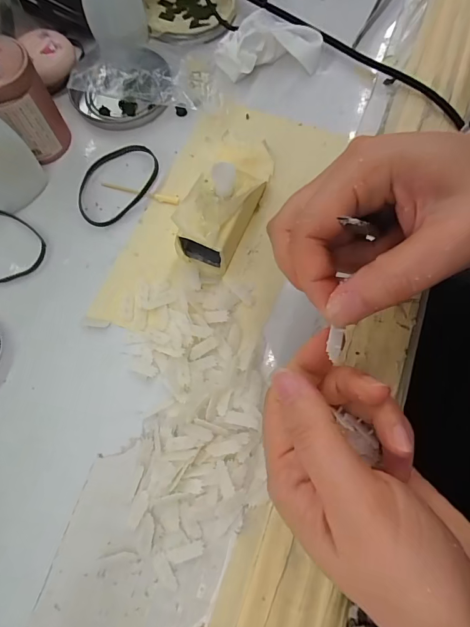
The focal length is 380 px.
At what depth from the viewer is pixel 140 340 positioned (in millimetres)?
237

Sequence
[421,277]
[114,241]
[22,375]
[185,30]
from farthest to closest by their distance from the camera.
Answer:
[185,30] → [114,241] → [22,375] → [421,277]

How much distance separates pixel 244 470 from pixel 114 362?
100 mm

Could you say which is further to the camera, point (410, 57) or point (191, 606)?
point (410, 57)

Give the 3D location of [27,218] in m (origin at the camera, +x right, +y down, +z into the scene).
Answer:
(-0.145, -0.066, 0.266)

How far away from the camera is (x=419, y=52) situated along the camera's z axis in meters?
0.31

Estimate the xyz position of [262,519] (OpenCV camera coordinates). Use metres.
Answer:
(0.015, 0.108, 0.200)

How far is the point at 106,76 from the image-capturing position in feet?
0.93

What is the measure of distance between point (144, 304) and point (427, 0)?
1.197 ft

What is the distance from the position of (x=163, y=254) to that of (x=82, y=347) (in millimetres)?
79

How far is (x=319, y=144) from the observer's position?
28.7 cm

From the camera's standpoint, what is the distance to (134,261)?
25.6 cm

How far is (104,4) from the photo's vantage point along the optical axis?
0.29 meters

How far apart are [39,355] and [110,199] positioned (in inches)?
4.66

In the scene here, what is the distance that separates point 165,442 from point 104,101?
0.26m

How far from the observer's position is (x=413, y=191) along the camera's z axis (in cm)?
15.1

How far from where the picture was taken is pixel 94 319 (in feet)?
0.80

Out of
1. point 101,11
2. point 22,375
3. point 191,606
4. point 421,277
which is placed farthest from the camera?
point 101,11

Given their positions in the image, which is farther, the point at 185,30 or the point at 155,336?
the point at 185,30

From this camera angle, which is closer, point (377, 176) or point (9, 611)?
point (377, 176)

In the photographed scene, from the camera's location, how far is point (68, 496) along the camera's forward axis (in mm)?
211

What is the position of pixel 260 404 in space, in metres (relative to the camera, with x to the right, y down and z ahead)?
(0.015, 0.052, 0.219)

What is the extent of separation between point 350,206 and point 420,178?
0.03 meters
